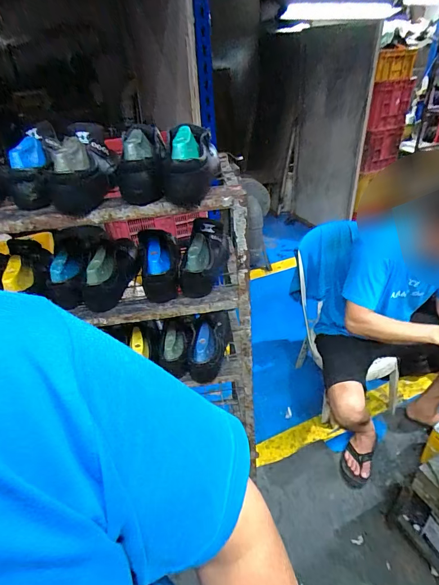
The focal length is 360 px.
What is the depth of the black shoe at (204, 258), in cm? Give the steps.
Edges: (216, 221), (192, 298)
Physical size across the view: about 19.3 cm
Size in the image = sqrt((216 - 192)^2 + (298 - 221)^2) = 81 px
Distance from the camera = focal length * physical size / size in the image = 360 * 19.3 / 81 = 85.8 cm
